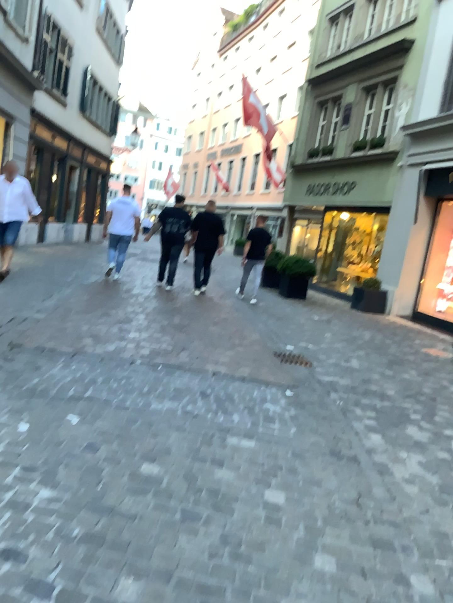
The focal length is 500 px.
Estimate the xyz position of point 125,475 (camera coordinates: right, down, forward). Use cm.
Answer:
(-49, 88, 245)

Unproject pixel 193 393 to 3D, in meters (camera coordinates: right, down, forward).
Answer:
(-0.25, 0.76, 3.90)

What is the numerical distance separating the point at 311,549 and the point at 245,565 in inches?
13.9

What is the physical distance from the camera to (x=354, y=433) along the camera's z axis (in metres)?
3.71

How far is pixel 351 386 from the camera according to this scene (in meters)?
4.99

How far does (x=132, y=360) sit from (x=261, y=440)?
5.74ft

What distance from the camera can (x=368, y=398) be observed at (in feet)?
15.4

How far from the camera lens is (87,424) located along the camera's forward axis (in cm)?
299

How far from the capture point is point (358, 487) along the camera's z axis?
2.83 metres

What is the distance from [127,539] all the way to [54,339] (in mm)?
3160

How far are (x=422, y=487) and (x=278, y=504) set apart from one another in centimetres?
104

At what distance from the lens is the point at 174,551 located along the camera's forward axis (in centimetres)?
196

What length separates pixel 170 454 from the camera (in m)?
2.77

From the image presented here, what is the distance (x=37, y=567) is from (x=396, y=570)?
144cm

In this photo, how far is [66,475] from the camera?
93.0 inches

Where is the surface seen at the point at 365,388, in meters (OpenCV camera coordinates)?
(1.39, 0.93, 4.98)

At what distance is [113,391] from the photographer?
3.65 meters
